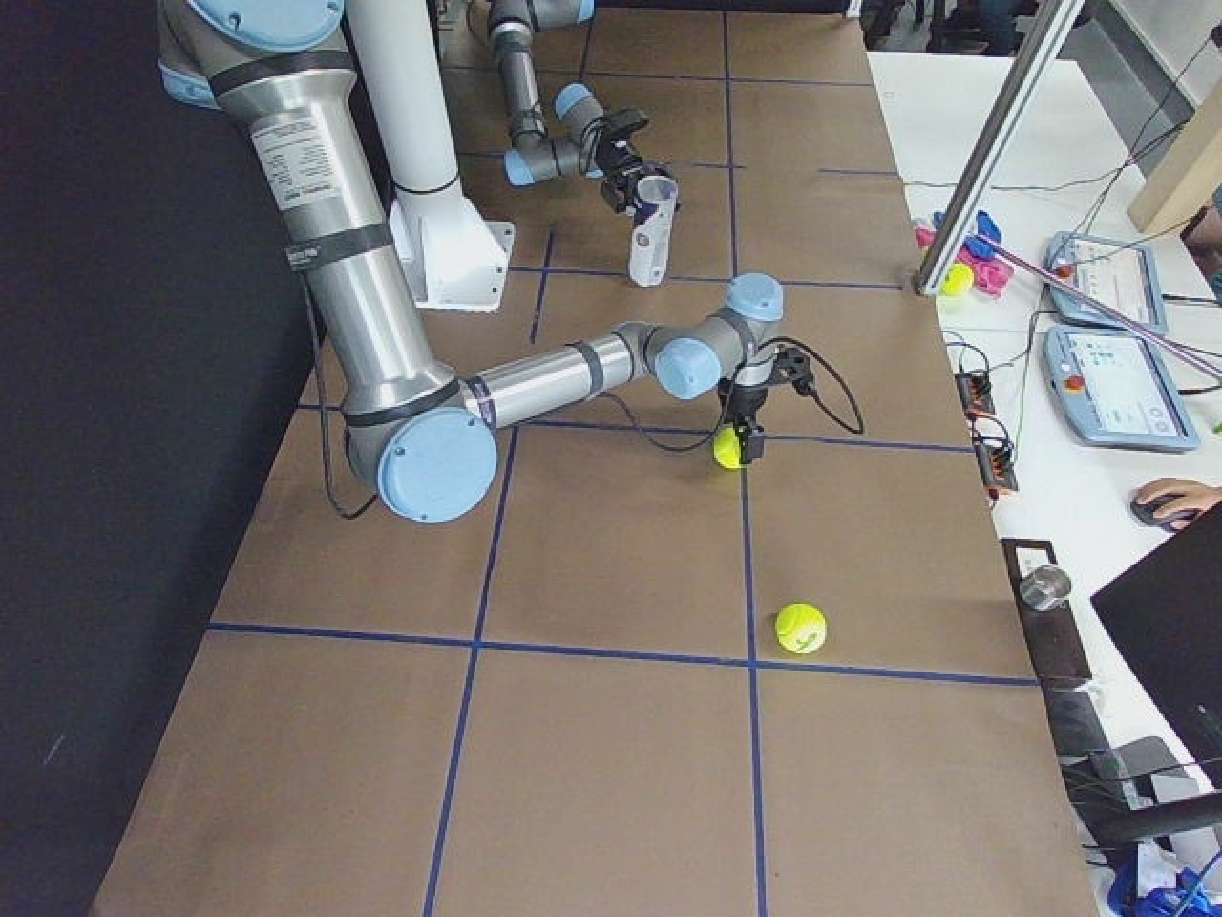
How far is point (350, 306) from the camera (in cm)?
62.8
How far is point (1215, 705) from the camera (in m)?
0.844
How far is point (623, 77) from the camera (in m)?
1.947
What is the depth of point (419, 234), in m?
1.354
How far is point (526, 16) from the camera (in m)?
1.541
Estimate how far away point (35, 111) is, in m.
0.737
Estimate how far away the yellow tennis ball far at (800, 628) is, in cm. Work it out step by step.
Edge pixels: (776, 628), (825, 628)
Real size ≈ 6.7 cm
Size in the image = 825 - 776 = 49 px
Focal length ≈ 710 px
Depth = focal length * real size / size in the image = 710 * 6.7 / 49 = 97.1 cm
